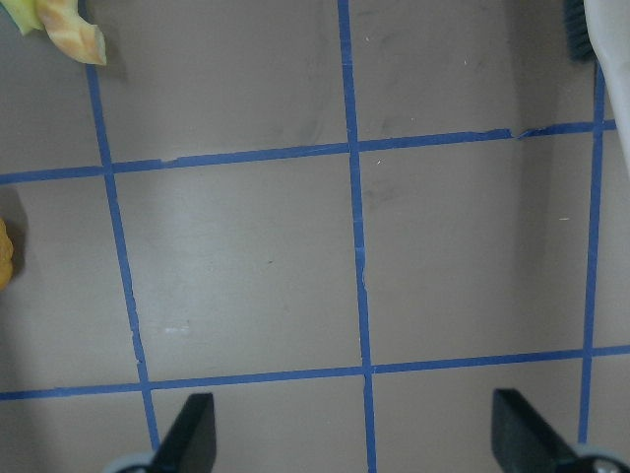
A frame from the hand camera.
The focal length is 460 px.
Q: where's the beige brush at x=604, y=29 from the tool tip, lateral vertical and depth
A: 8.8 inches right; 8.2 inches up; 9.1 inches forward
